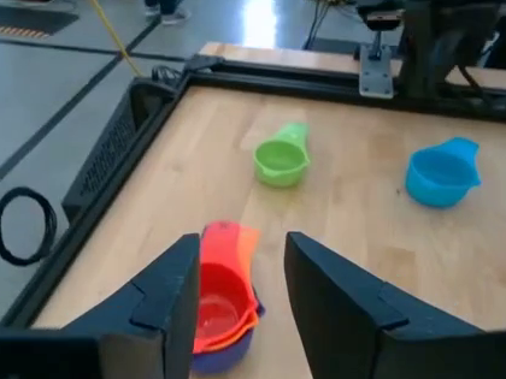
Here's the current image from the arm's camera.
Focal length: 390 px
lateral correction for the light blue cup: right
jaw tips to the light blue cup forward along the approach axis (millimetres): 345
